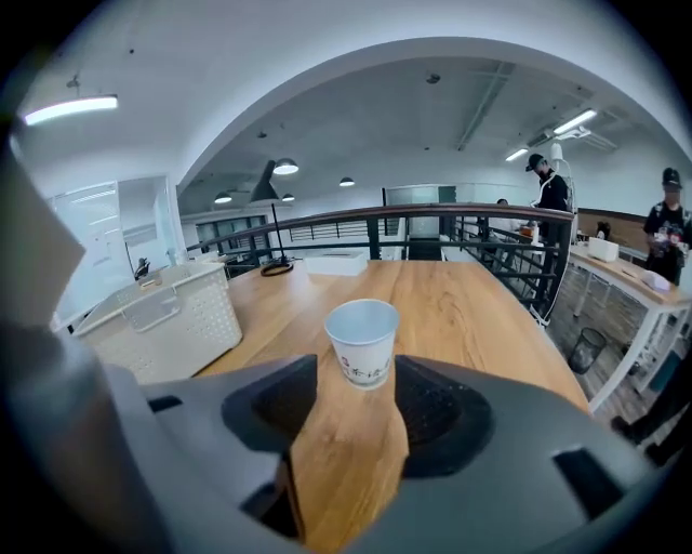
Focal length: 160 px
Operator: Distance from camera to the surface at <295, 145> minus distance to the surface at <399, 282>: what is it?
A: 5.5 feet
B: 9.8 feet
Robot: B
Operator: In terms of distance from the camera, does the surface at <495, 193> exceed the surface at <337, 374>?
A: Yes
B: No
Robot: A
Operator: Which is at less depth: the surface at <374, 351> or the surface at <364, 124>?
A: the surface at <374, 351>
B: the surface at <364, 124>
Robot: A
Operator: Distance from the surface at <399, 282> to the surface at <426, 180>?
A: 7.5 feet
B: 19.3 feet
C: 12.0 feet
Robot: B
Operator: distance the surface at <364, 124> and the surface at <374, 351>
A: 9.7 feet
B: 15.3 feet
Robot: B
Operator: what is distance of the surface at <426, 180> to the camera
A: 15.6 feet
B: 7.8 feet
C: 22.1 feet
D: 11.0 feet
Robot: A
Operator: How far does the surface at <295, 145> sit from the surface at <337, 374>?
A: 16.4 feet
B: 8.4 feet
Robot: A
